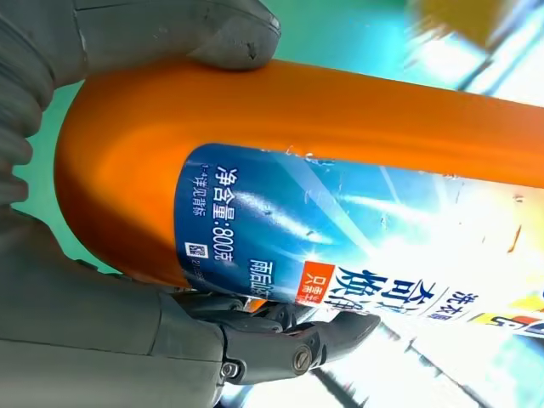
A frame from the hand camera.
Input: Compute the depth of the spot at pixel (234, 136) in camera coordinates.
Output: Estimated at 9.4 centimeters.
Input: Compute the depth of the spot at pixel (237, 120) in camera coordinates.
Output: Estimated at 9.5 centimeters.
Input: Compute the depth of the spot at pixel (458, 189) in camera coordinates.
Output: Estimated at 9.2 centimeters.
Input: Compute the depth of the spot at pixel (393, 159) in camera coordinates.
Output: Estimated at 9.1 centimeters.
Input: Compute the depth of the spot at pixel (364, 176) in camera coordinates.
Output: Estimated at 9.2 centimeters.
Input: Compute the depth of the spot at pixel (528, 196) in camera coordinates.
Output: Estimated at 9.2 centimeters.
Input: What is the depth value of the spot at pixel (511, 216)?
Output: Around 9.4 centimeters.
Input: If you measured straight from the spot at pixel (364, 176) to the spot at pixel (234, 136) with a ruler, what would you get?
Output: About 3.3 centimeters, straight-line.
